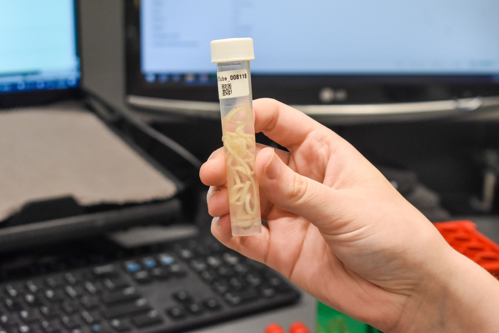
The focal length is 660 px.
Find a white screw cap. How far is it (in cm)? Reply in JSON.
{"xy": [232, 50], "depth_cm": 26.4}
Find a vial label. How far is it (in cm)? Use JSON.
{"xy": [233, 84], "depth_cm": 27.0}
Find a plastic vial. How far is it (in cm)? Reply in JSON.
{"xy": [238, 131], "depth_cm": 27.9}
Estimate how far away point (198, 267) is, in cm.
39.9
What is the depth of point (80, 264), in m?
0.397
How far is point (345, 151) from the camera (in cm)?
32.3
